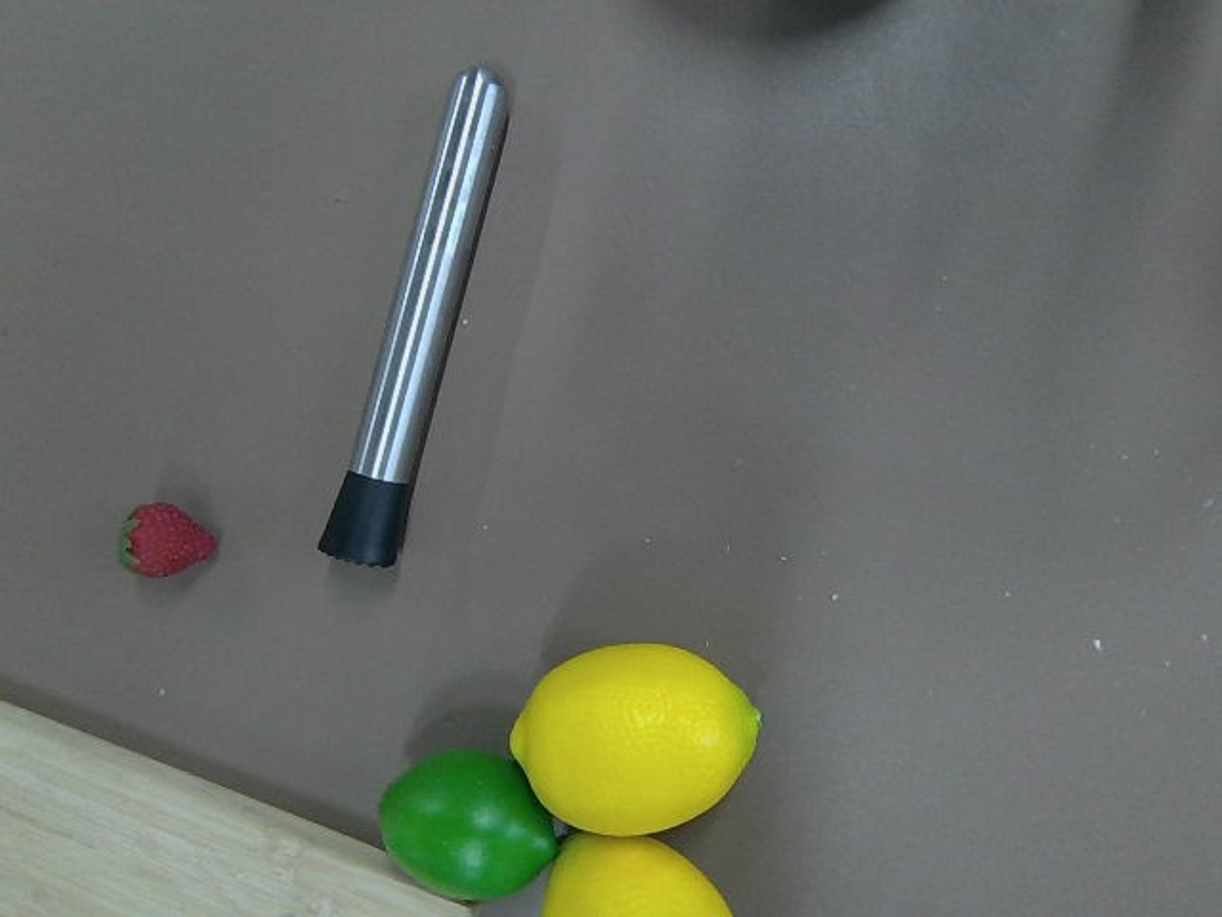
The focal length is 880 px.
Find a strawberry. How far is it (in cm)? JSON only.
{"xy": [163, 539], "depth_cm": 37.2}
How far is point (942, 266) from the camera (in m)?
0.342
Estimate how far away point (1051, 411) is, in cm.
33.5
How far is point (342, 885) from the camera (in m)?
0.368
